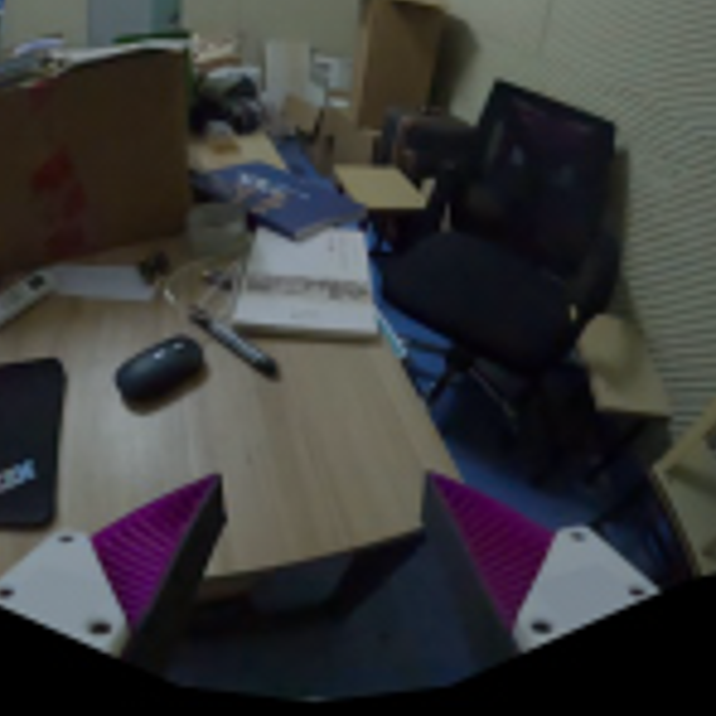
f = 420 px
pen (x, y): <244, 350>
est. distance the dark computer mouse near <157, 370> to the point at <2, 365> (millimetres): 227
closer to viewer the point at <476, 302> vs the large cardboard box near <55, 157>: large cardboard box near <55, 157>
